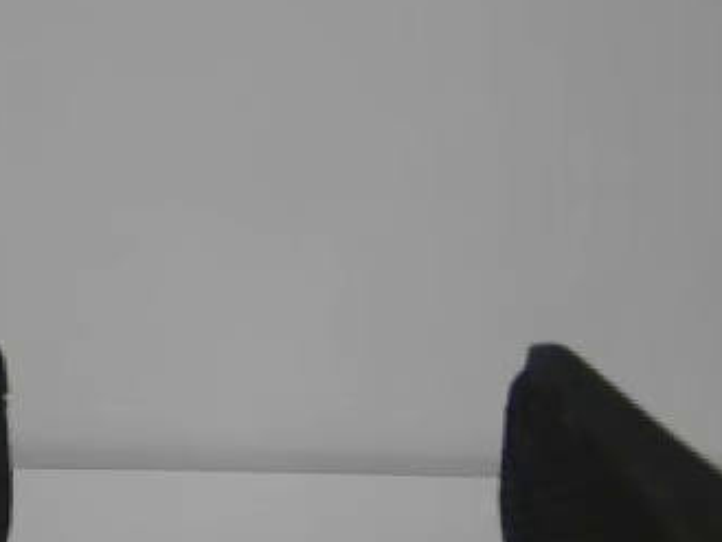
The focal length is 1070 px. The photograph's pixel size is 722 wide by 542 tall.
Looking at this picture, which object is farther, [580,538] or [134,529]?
[134,529]

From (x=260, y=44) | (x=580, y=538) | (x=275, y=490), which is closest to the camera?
(x=580, y=538)

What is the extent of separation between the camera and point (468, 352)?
1.944ft

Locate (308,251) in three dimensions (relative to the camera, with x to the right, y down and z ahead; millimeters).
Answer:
(-27, -10, 553)

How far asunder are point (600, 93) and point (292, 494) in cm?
28.0

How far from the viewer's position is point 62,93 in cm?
49.8

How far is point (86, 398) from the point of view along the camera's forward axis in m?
0.613

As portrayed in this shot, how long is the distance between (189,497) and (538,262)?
23.6cm

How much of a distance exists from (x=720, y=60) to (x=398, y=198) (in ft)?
0.519

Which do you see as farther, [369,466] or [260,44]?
[369,466]

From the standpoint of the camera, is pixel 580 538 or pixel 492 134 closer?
pixel 580 538

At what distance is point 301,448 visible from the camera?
2.081ft

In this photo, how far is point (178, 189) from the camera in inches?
20.87

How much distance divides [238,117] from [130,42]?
62 mm

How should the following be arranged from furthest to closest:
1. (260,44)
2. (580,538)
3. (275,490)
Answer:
(275,490) → (260,44) → (580,538)

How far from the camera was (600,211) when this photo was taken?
0.538 m

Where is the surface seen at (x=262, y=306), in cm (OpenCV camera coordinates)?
(-5.2, 1.9, 57.4)

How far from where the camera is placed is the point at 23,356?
59.5cm

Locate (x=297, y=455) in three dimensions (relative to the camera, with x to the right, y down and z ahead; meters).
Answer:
(-0.037, 0.106, 0.636)

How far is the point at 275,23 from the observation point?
47.7 centimetres

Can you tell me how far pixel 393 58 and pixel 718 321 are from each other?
223 mm

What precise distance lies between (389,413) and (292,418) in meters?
0.054

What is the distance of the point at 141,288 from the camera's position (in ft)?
1.860
